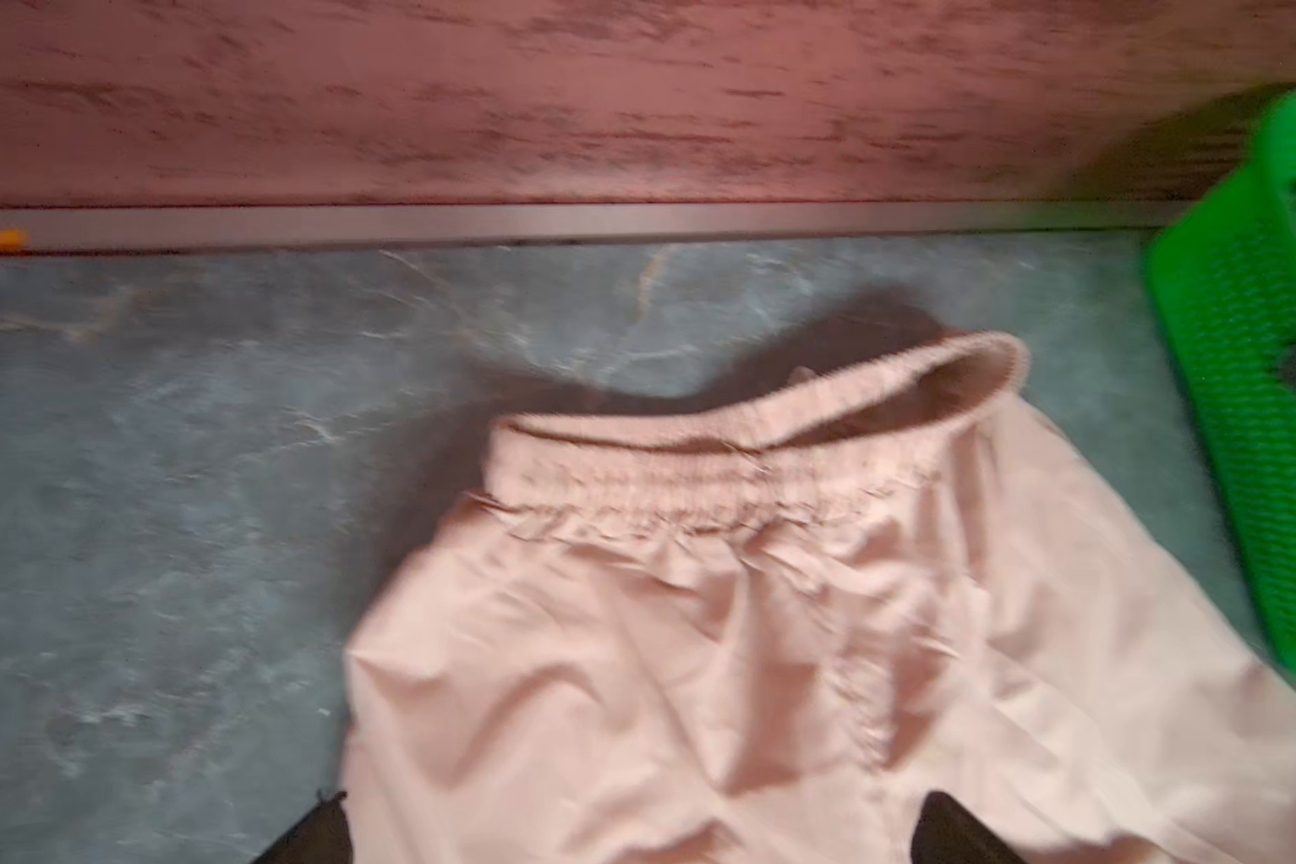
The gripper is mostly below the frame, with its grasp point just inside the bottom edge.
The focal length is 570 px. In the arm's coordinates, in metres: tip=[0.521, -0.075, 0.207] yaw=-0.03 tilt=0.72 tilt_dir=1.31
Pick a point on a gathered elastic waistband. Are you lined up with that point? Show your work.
Gathered elastic waistband: pixel (850, 431)
Spot straight below the gripper: (547, 709)
Error right in the picture ≈ 0.164 m
Error up in the picture ≈ 0.138 m
Picture right, in the arm's axes = (cos(yaw), sin(yaw)) = (cos(-0.03), sin(-0.03)) = (1.000, -0.030)
Picture up, in the arm's axes = (-sin(yaw), cos(yaw)) = (0.030, 1.000)
Move = error right · picture right + error up · picture up = 0.164 · (1.000, -0.030) + 0.138 · (0.030, 1.000) = (0.168, 0.133) m
Goal = tip + move = (0.521, -0.075) + (0.168, 0.133) = (0.689, 0.058) m
Distance to move = √(0.168² + 0.133²) = 0.214 m
Lined up (within 0.02 m)? 0.214 ≥ 0.02, so no
